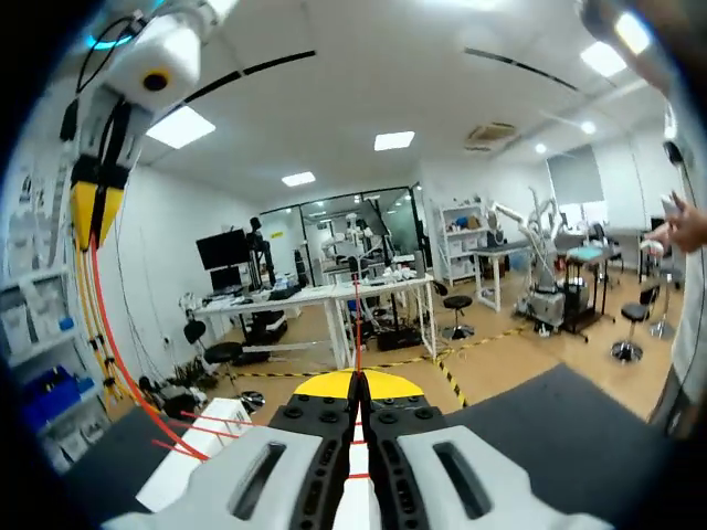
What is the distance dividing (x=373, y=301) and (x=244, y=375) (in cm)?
198.2

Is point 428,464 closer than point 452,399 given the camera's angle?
Yes

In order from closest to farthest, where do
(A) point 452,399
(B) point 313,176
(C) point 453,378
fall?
1. (A) point 452,399
2. (C) point 453,378
3. (B) point 313,176

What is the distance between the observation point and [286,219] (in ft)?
18.925

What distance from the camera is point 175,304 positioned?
228.0cm

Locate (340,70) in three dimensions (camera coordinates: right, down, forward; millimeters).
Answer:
(-163, -1763, 1481)

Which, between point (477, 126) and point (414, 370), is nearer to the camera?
point (414, 370)

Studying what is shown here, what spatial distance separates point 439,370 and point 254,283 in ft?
8.338

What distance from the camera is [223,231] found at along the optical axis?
385.8cm

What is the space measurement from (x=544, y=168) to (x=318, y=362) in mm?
6382

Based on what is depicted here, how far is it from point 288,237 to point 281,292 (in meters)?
4.250

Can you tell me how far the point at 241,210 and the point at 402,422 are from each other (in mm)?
5587

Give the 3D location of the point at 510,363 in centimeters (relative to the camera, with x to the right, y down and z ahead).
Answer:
(121.4, 75.0, 146.6)

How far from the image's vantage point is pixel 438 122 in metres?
2.668

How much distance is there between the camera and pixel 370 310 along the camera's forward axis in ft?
9.896

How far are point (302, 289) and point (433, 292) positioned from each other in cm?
264.1

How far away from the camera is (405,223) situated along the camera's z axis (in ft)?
19.885

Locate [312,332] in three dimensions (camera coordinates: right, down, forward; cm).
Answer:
(-66.6, 88.4, 316.1)

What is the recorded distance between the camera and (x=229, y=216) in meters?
4.137

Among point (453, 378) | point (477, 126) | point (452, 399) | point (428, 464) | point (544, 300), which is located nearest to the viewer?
point (428, 464)

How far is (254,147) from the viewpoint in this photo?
2644mm

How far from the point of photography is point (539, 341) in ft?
5.224

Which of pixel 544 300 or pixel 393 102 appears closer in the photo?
pixel 544 300
